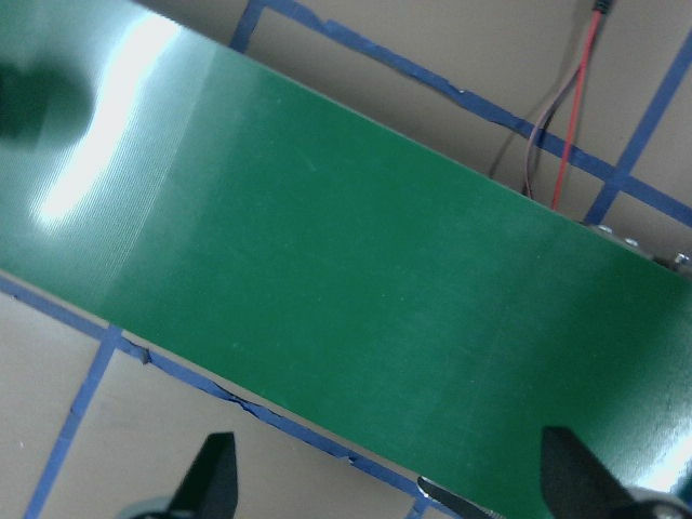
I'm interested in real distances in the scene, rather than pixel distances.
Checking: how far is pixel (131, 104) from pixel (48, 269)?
9.3 centimetres
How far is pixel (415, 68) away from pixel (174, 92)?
13.7 centimetres
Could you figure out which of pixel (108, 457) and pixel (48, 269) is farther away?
pixel (108, 457)
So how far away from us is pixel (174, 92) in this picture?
23.4 centimetres
